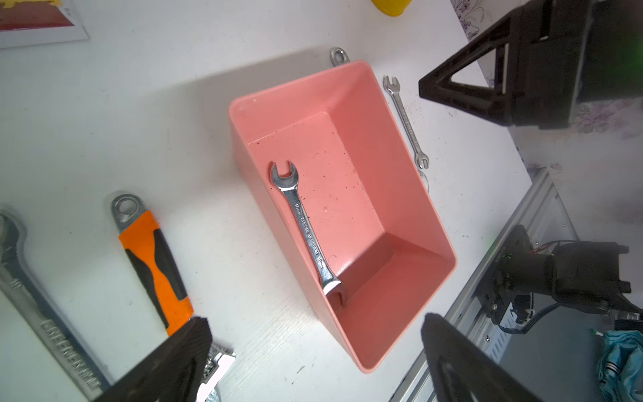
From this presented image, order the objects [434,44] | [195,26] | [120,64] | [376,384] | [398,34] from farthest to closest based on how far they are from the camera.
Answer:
[434,44]
[398,34]
[376,384]
[195,26]
[120,64]

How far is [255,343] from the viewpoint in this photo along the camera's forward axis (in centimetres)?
22.7

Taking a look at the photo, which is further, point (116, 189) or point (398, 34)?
point (398, 34)

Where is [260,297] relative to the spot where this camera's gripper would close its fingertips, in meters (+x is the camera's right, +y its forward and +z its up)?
(-0.060, 0.140, -0.047)

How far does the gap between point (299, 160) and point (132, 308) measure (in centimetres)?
20.5

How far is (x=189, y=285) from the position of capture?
209 mm

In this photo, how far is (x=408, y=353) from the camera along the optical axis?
1.011 feet

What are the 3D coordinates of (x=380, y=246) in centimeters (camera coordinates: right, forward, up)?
(8.5, 31.0, -6.1)

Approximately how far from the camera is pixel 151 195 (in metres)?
0.206

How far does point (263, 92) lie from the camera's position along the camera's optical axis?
0.583 feet

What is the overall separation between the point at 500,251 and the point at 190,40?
0.573m

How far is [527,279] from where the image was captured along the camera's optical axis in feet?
1.239

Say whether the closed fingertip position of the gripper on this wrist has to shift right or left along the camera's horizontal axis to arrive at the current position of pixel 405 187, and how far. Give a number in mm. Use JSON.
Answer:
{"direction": "right", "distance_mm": 101}

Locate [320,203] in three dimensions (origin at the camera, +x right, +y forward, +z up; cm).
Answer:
(0.3, 27.8, -0.6)

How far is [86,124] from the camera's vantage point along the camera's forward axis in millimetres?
193

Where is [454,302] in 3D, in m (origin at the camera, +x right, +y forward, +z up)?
(0.221, 0.364, -0.157)

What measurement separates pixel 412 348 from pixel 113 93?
1.441 feet

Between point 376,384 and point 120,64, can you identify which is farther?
point 376,384

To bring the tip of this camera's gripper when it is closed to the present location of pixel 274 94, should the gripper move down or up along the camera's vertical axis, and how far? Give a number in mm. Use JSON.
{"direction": "up", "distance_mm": 132}

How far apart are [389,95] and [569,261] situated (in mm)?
364

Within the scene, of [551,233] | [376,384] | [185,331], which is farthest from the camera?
[551,233]

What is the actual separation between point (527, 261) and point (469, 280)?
4.04 inches

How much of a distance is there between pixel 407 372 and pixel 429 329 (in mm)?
286

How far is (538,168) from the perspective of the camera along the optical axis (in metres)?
0.570

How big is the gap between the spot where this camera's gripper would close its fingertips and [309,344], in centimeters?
18.6

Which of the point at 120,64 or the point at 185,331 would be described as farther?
the point at 120,64

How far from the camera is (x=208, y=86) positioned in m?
0.241
